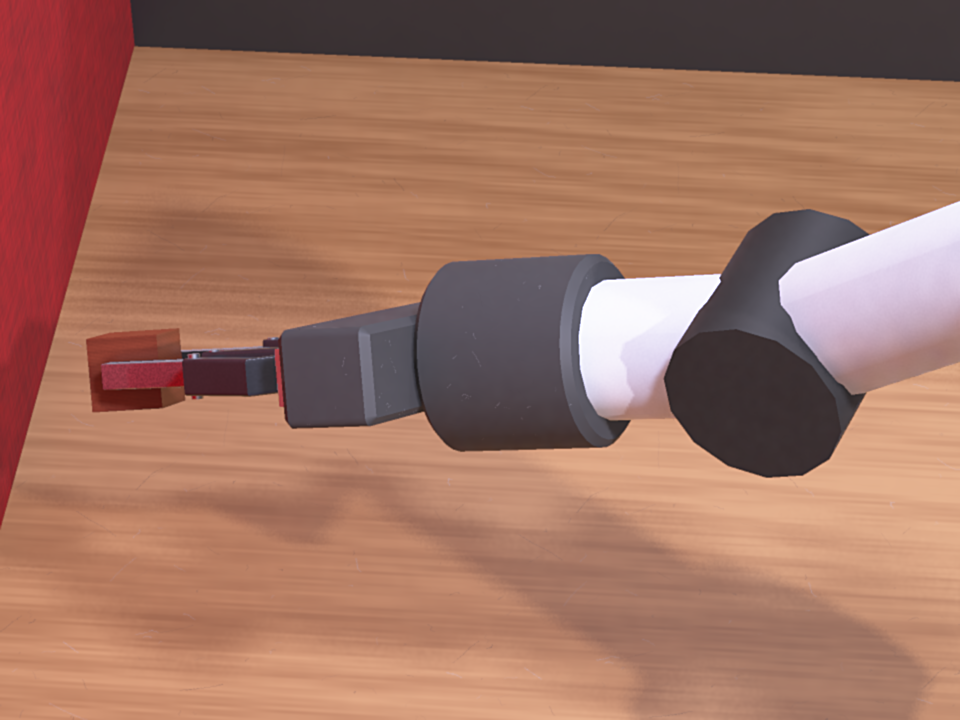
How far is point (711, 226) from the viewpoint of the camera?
1.633 meters

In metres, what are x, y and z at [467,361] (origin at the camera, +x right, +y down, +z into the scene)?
(-0.004, 0.001, 1.220)

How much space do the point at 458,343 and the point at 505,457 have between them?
0.972ft

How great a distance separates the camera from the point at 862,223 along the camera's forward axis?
163.3cm

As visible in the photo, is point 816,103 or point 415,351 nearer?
point 415,351

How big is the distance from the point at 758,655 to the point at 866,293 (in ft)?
1.055

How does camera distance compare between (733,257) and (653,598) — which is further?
(653,598)

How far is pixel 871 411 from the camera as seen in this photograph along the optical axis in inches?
60.34

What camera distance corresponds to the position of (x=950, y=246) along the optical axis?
110.2 centimetres

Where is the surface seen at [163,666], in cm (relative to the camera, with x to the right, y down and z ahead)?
(-13.2, 12.8, 142.0)

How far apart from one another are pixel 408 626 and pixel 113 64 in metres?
0.396

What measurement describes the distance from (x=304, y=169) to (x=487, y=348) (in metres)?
0.471

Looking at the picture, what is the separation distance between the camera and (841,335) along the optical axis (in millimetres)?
1147

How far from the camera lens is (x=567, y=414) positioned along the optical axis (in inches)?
47.70

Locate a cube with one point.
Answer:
(128, 352)

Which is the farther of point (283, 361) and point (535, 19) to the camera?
point (535, 19)

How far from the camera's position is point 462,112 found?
170.3 cm

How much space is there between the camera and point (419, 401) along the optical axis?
1.235 m
